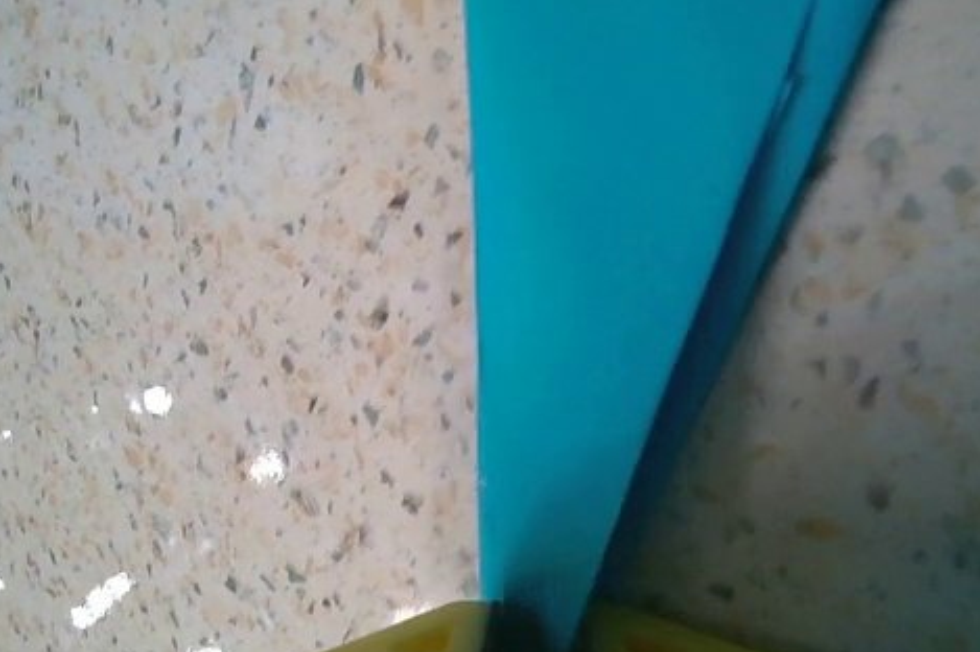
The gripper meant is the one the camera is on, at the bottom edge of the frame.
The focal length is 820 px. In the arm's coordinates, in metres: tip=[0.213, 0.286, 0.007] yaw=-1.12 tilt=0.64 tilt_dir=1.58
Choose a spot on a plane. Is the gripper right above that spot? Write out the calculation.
Plane: at (646, 143)
Where the gripper would land: (535, 642)
Error right in the picture: about 0.013 m
Error up in the picture: about 0.055 m
Picture right, in the arm's axes = (cos(yaw), sin(yaw)) = (cos(-1.12), sin(-1.12)) = (0.436, -0.900)
Picture up, in the arm's axes = (-sin(yaw), cos(yaw)) = (0.900, 0.436)
Move = error right * picture right + error up * picture up = 0.013 * (0.436, -0.900) + 0.055 * (0.900, 0.436) = (0.055, 0.012) m
New position = tip + move = (0.213, 0.286) + (0.055, 0.012) = (0.268, 0.298) m
Distance to move = sqrt(0.055^2 + 0.012^2) = 0.056 m
Lined up (within 0.02 m)? 0.056 >= 0.02, so no
